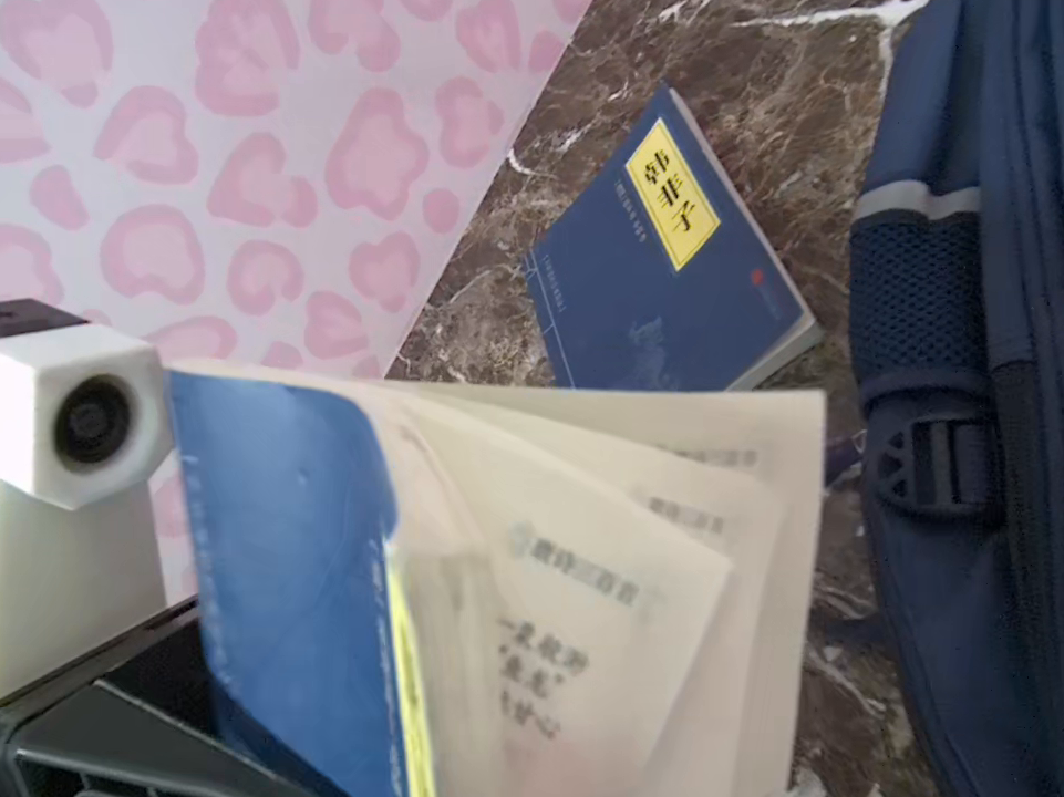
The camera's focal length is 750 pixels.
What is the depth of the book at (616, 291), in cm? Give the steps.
True size ≈ 13.3 cm
Edges: (543, 335), (749, 212)
Size in pixels = sqrt((749 - 543)^2 + (335 - 212)^2) = 240 px
Depth = focal length * true size / size in pixels = 750 * 13.3 / 240 = 41.6 cm
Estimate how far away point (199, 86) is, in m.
0.522
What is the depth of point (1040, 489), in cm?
21.1
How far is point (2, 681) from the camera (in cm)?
15.8
